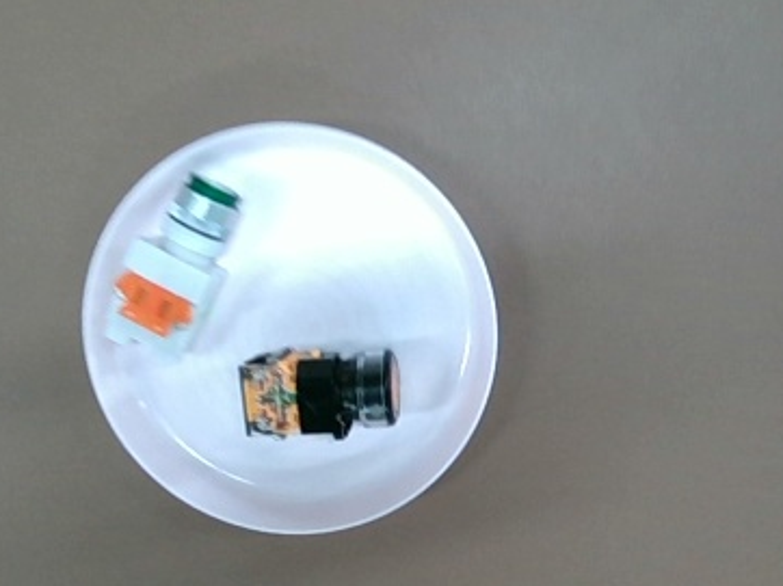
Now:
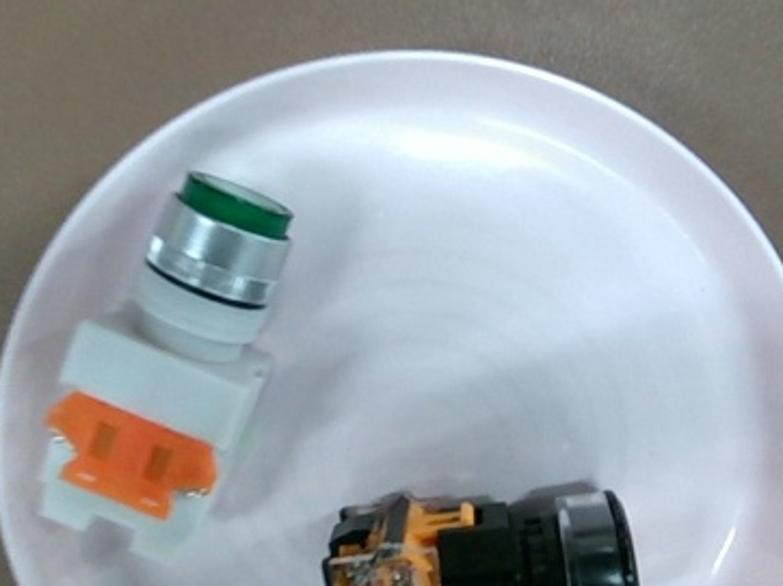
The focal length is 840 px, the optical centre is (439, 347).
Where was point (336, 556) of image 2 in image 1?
[246, 364]
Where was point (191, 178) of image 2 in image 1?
[192, 175]
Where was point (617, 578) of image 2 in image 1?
[381, 388]
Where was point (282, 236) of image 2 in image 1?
[234, 207]
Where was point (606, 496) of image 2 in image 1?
[385, 351]
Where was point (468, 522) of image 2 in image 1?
[315, 357]
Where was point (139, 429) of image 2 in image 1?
[157, 291]
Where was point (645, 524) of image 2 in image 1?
[415, 377]
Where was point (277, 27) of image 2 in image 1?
[243, 106]
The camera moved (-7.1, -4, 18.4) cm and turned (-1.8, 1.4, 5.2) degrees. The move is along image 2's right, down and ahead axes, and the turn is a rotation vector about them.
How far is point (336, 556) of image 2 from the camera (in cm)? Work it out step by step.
Same point in image 1: (246, 364)
Lens distortion: small
Without the rotation = (246, 364) rotated by (1.8, -1.4, -5.2) degrees = (226, 356)
Shift in y = 356 - 556 = -200 px
Pixels from centre = 356 - 347 = 9 px
Depth = (focal length × move down - pixels from centre × move ahead) / shift = (840 × (-4) - 9 × 18.4) / (-200) = (-3360 - 165.6) / (-200) = -3525.6 / (-200) = 17.6 cm
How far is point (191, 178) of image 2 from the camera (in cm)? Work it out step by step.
Same point in image 1: (192, 175)
Lens distortion: small
Without the rotation = (192, 175) rotated by (1.8, -1.4, -5.2) degrees = (152, 170)
Shift in x = 152 - 191 = -39 px
Pixels from centre = 152 - 439 = -287 px
Depth = (focal length × move right - pixels from centre × move ahead) / shift = (840 × (-7.1) - (-287) × 18.4) / (-39) = (-5964 - (-5280.8)) / (-39) = -683.2 / (-39) = 17.5 cm
